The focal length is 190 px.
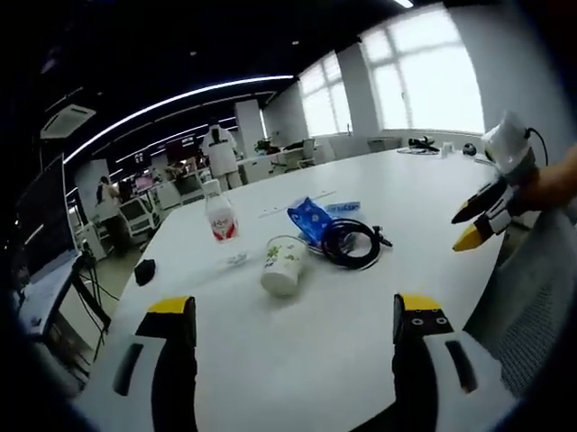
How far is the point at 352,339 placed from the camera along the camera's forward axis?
7.10 inches

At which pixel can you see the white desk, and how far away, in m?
[298, 351], 0.181 m

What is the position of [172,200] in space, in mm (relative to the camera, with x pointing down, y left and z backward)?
(-389, 3413, -4547)

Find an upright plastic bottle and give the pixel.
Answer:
(220, 216)

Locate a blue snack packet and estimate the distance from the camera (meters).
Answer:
(311, 218), 0.396 meters

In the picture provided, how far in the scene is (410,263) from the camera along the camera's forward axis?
0.269 metres

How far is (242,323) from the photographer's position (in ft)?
0.760

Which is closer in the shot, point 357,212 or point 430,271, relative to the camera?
point 430,271

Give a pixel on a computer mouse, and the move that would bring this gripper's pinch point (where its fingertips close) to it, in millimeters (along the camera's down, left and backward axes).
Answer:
(144,272), offset (96, 374, -228)

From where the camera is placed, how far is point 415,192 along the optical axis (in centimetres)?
53.4

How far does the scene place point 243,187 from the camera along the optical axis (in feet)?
3.545

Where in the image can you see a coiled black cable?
[349, 242]

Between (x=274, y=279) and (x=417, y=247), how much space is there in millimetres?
263

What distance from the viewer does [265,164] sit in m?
3.346

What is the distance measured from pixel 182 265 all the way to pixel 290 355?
354 mm

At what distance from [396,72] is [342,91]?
54.54 inches

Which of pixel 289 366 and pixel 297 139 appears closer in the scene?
pixel 289 366

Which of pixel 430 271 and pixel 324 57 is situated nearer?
pixel 430 271

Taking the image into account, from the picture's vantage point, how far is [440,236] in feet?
0.998

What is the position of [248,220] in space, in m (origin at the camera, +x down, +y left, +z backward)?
(0.022, 0.144, -0.587)

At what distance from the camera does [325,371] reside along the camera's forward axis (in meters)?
0.150

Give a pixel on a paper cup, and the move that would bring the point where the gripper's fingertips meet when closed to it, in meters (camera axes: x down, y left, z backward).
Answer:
[282, 267], offset (0.025, 0.014, -0.135)

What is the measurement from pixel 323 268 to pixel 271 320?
0.423 ft
